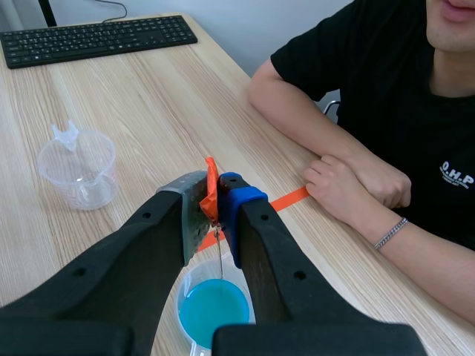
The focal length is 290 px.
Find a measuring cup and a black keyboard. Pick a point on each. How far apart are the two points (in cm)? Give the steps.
Measuring cup: at (76, 161), depth ~ 42.9 cm
Black keyboard: at (52, 44), depth ~ 62.4 cm
Gap in the image plane ~ 31.3 cm
Depth gap = 62.4 - 42.9 = 19.5 cm
Straight-line distance = sqrt(gap in the image plane**2 + depth gap**2) = sqrt(31.3**2 + 19.5**2) = 36.9 cm
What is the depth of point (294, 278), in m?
0.065
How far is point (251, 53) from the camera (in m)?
0.885
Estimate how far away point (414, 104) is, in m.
0.457
